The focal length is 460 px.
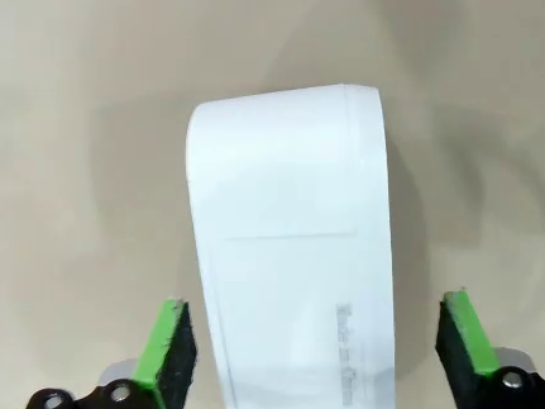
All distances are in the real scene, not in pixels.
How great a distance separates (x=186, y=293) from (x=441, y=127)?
0.410 feet

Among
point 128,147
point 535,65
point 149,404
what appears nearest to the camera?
point 149,404

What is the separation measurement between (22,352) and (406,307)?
0.669ft

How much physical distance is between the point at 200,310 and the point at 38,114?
114 millimetres

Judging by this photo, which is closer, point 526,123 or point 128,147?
point 526,123

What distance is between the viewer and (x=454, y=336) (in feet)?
0.389

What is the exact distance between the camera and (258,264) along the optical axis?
109mm

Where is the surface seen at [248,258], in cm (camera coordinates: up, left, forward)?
(-1.3, 0.6, 11.0)

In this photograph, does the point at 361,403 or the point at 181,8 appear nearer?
the point at 361,403

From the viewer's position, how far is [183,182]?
0.183 metres

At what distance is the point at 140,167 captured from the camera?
0.605 ft

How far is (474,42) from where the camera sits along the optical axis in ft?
0.499

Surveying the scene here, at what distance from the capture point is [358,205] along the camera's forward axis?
0.338 feet

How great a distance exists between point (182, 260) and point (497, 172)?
13.3 centimetres

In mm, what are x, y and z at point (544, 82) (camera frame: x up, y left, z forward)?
(47, -104, 151)

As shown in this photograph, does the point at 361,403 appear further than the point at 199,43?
No

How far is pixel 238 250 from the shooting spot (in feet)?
0.359

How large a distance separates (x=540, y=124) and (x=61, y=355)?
0.249 m

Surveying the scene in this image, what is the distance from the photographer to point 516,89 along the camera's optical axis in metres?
0.153

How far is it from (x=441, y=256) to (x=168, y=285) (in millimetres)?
115

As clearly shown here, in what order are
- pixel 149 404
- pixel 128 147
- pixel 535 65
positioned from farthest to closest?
pixel 128 147
pixel 535 65
pixel 149 404

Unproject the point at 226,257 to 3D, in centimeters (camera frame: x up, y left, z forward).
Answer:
(-1.3, 1.1, 11.1)

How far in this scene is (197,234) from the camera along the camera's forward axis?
0.111 m
